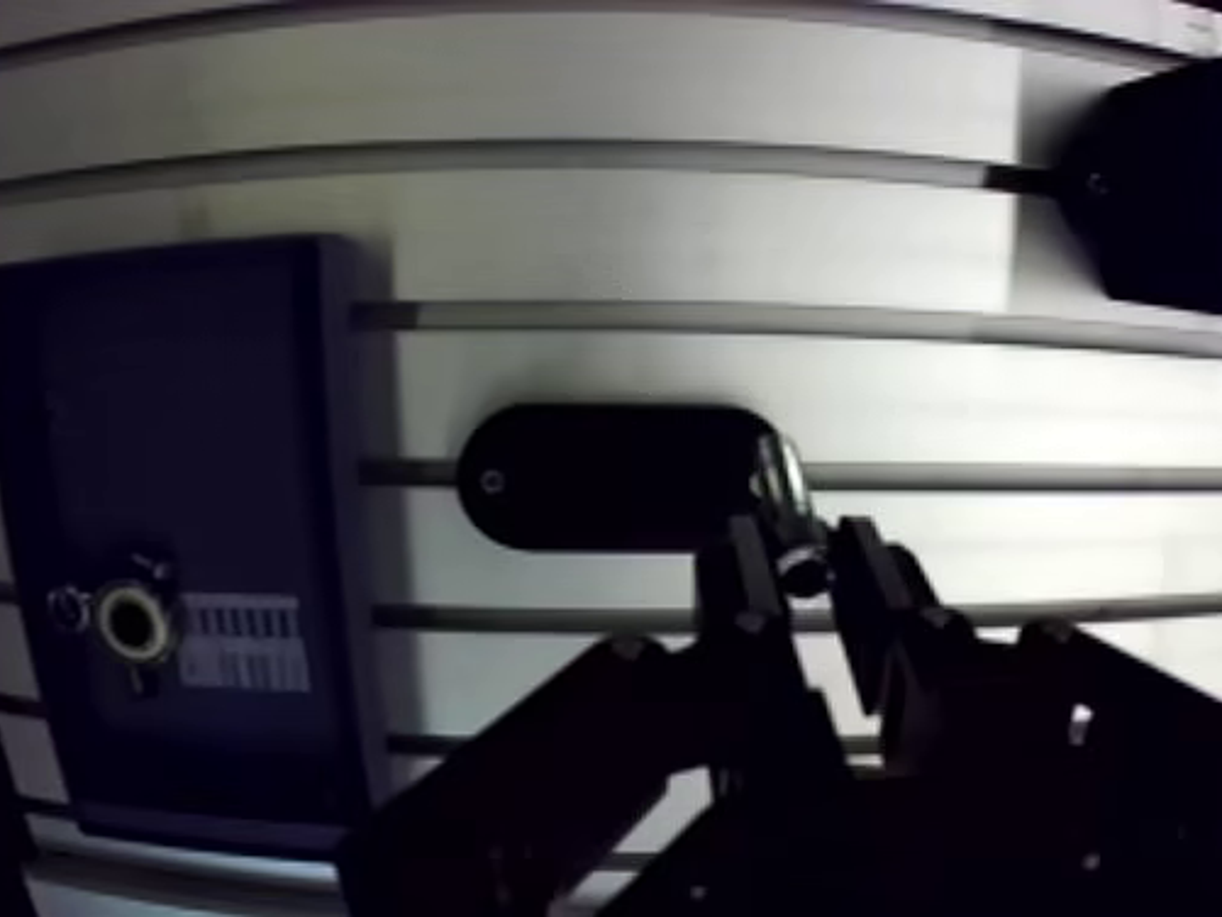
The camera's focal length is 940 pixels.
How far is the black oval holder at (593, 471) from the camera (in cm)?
28.3
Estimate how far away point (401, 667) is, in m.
0.310
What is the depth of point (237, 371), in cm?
28.0
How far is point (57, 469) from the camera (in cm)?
28.3
